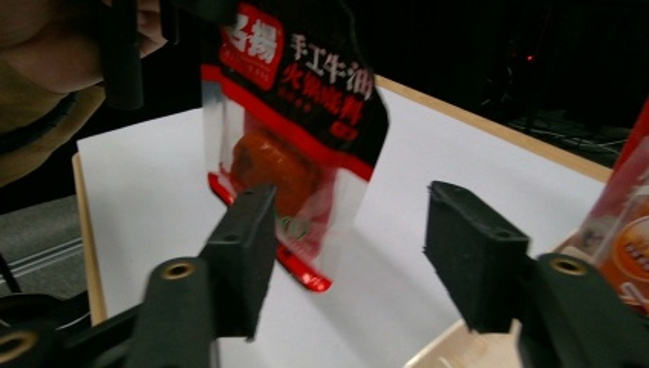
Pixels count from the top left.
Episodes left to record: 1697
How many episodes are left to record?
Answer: There are 1697 episodes left to record.
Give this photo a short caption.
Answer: Hotpot seasoning held above a white table
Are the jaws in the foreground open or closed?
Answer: Open
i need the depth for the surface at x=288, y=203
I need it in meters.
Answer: It's about 0.172 meters away.
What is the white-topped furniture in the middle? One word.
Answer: Table
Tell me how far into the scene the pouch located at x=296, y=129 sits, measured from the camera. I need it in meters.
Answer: 0.153 meters, roughly.
